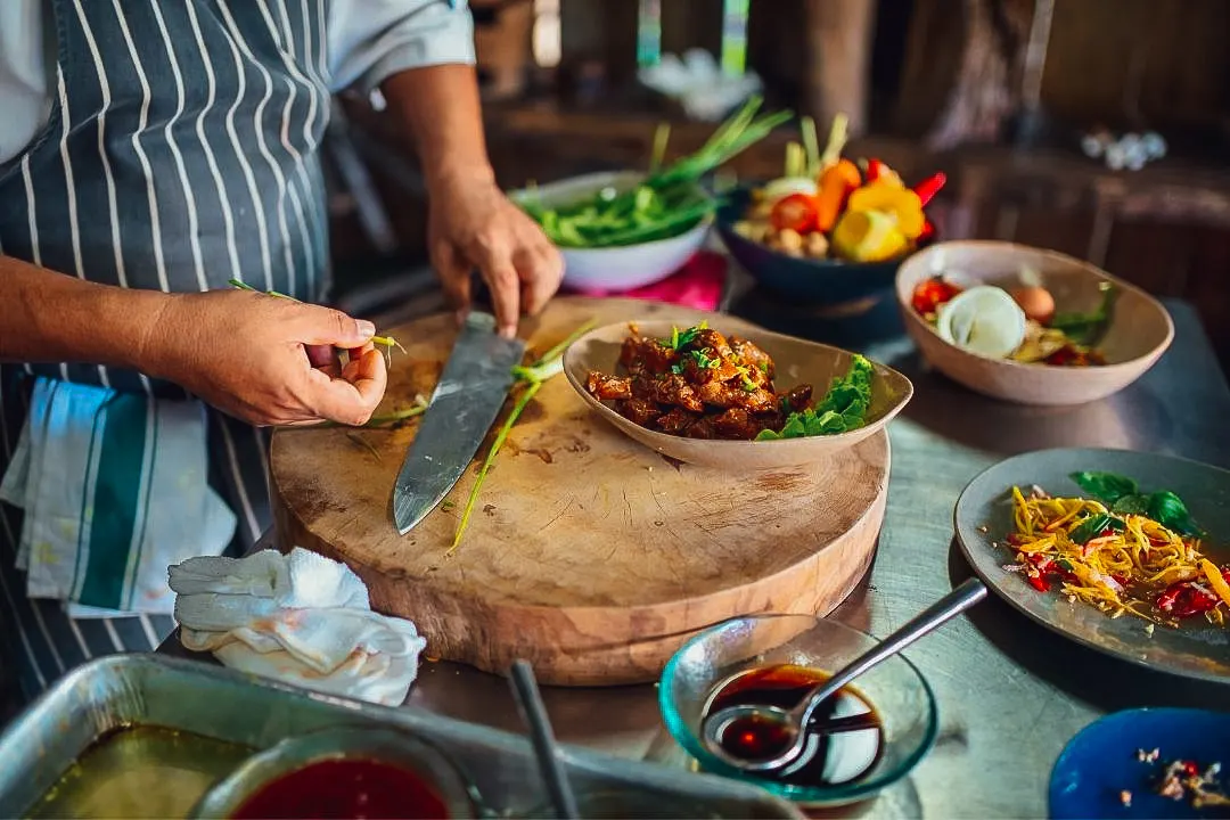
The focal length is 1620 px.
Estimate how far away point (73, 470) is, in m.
1.272
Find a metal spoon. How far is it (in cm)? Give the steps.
Position in the image: (829, 686)
Endpoints: (719, 757), (984, 588)
Size in pixels = √((984 - 719)² + (757 - 588)²) = 314 px
True size ≈ 18.8 cm
Depth = focal length · true size / size in pixels = 1620 · 18.8 / 314 = 97.0 cm
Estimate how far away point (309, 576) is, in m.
1.007
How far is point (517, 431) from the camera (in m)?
1.184
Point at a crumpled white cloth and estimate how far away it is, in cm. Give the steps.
Position in the image: (295, 623)
Endpoints: (170, 579), (416, 665)
Size in pixels = √((416 - 170)² + (665 - 579)²) = 261 px
True size ≈ 16.1 cm
Depth = focal length · true size / size in pixels = 1620 · 16.1 / 261 = 99.9 cm
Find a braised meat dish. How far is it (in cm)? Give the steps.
Position in the image: (698, 386)
Endpoints: (590, 371), (810, 401)
Size in pixels = √((810 - 590)² + (401 - 371)²) = 222 px
True size ≈ 15.8 cm
Depth = focal length · true size / size in pixels = 1620 · 15.8 / 222 = 115.3 cm
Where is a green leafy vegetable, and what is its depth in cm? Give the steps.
Position in the image: (656, 194)
Endpoints: (555, 243), (790, 114)
Size in pixels = √((790 - 555)² + (243 - 114)²) = 268 px
True size ≈ 25.8 cm
Depth = focal length · true size / size in pixels = 1620 · 25.8 / 268 = 156.0 cm
